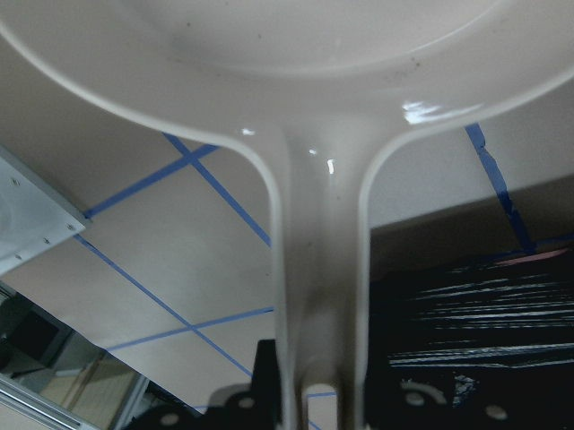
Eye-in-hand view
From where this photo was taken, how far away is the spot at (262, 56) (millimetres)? The camera sees the spot at (262, 56) at a depth of 179 mm.
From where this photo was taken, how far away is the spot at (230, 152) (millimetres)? The camera sees the spot at (230, 152) at a depth of 392 mm.
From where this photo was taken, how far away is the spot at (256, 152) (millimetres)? The camera sees the spot at (256, 152) at a depth of 150 mm.
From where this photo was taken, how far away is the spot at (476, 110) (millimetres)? The camera sees the spot at (476, 110) at a depth of 142 mm.
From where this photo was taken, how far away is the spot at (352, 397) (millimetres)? The camera sees the spot at (352, 397) at a depth of 135 mm.
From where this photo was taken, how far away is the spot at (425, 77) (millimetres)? The camera sees the spot at (425, 77) at a depth of 158 mm.
